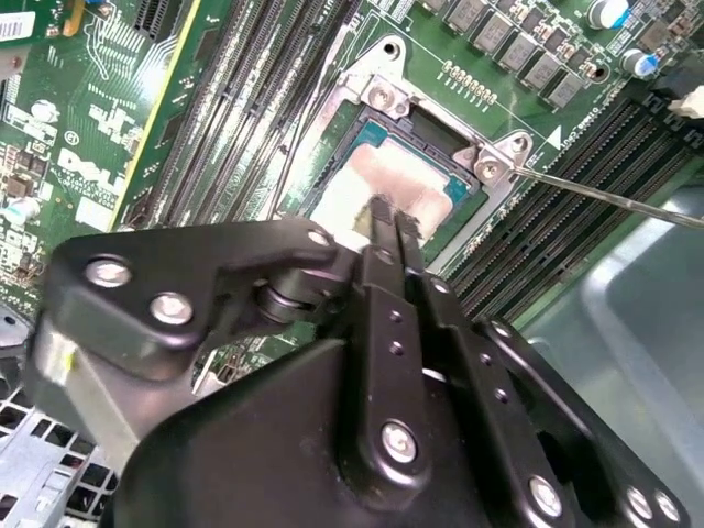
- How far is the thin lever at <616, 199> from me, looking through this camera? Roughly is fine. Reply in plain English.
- Looking through the camera, the thin lever at <616, 199> is about 4 inches away.
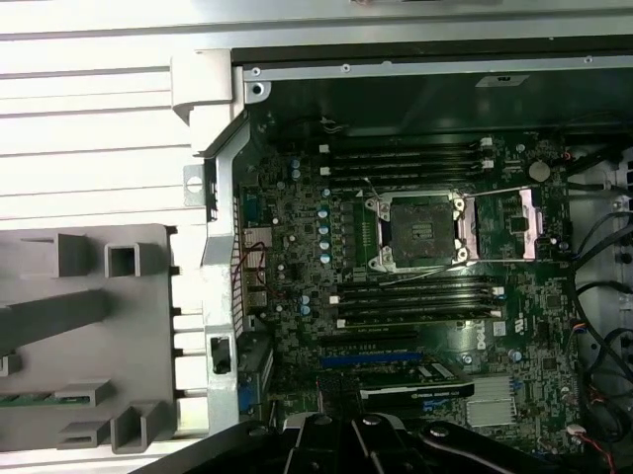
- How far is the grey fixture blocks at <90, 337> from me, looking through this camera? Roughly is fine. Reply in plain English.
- Looking through the camera, the grey fixture blocks at <90, 337> is about 15 inches away.
